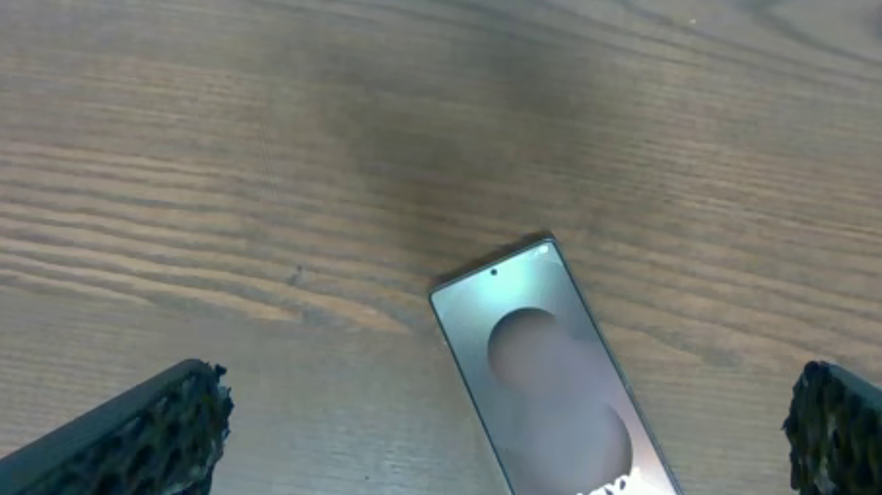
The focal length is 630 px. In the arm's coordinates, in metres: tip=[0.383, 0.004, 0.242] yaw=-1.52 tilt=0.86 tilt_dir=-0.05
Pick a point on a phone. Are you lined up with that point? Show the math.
Phone: pixel (589, 476)
Going straight down, the gripper lands at: (453, 427)
Offset right in the picture ≈ 0.069 m
Offset up in the picture ≈ -0.023 m
Picture right, in the arm's axes = (cos(yaw), sin(yaw)) = (cos(-1.52), sin(-1.52)) = (0.051, -0.999)
Picture up, in the arm's axes = (-sin(yaw), cos(yaw)) = (0.999, 0.051)
Move = offset right × picture right + offset up × picture up = 0.069 × (0.051, -0.999) + (-0.023) × (0.999, 0.051) = (-0.019, -0.070) m
Target = tip + move = (0.383, 0.004) + (-0.019, -0.070) = (0.364, -0.066) m
Length of the move = √((-0.019)² + (-0.070)²) = 0.073 m
Lined up (within 0.02 m)? 0.073 ≥ 0.02, so no
